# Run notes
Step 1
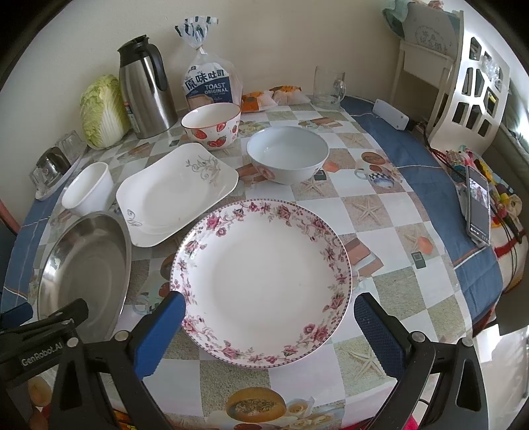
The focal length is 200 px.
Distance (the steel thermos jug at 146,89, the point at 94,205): 30 cm
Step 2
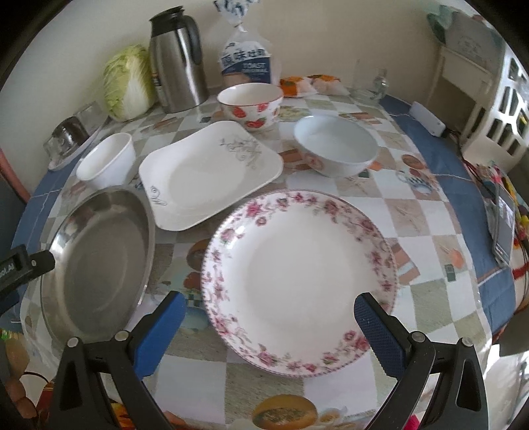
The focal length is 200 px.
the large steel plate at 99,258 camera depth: 21 cm
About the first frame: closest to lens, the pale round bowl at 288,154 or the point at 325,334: the point at 325,334
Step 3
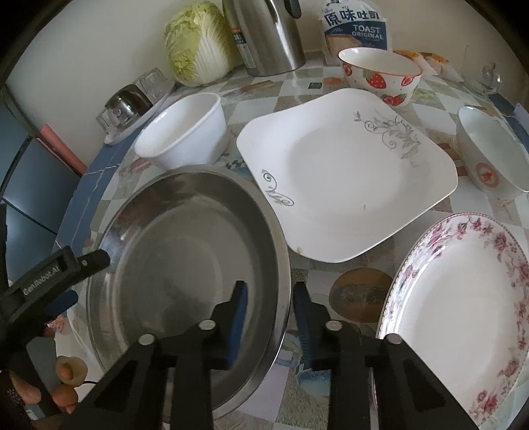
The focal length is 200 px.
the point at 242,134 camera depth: 18 cm
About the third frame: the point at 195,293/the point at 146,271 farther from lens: the point at 146,271
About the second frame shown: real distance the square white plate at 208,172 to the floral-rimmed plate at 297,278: 18 cm
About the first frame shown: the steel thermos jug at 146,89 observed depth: 32 cm
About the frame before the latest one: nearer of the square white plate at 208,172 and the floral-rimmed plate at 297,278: the floral-rimmed plate
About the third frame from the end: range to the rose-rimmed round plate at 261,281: 21 cm
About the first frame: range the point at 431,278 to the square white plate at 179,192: 39 cm
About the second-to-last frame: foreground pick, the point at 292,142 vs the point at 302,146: the point at 302,146
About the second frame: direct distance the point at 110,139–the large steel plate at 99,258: 22 cm
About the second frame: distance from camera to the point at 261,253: 20 cm
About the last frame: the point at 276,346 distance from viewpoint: 10 cm
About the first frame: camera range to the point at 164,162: 31 cm
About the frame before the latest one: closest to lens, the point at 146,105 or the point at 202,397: the point at 202,397
